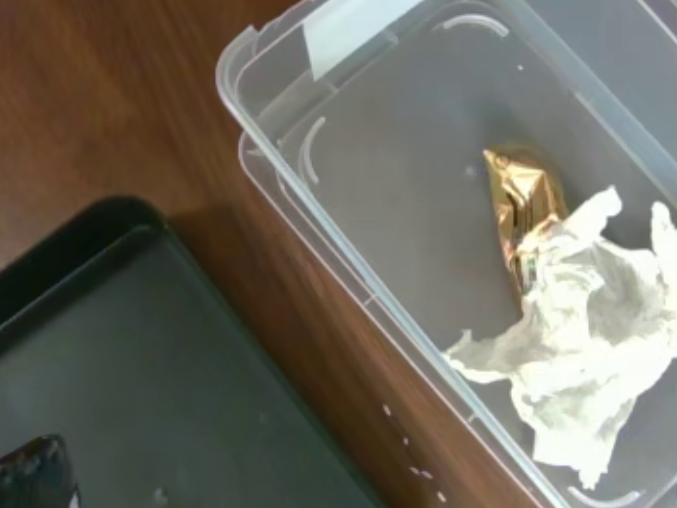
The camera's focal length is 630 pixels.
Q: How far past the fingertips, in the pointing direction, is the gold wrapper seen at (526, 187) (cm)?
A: 24.0cm
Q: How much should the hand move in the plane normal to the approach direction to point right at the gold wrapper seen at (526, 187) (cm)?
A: right 7.5cm, then down 4.6cm
